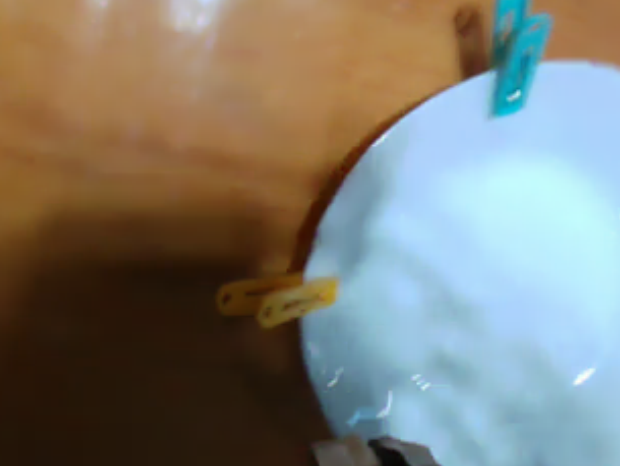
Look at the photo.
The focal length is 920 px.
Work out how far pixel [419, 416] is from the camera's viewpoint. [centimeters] about 43.6 cm
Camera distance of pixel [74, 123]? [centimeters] about 38.6 cm
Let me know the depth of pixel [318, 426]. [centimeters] about 44.4 cm
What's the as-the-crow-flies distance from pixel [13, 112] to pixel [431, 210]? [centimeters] about 19.3 cm
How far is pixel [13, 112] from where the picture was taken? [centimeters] about 37.9 cm
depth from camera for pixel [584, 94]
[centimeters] about 41.8 cm
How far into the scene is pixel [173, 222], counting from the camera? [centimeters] about 40.7 cm
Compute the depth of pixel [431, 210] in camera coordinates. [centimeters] about 43.4 cm
